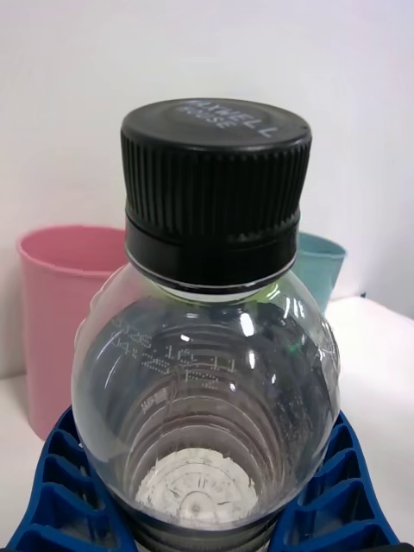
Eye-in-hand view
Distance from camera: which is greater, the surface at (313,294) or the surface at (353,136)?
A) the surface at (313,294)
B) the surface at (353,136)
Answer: B) the surface at (353,136)
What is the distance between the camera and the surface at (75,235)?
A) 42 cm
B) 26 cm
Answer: A) 42 cm
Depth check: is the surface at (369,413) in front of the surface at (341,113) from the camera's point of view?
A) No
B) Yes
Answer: B) Yes
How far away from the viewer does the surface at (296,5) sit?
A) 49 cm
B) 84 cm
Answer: A) 49 cm
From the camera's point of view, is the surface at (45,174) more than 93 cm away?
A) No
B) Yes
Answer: A) No
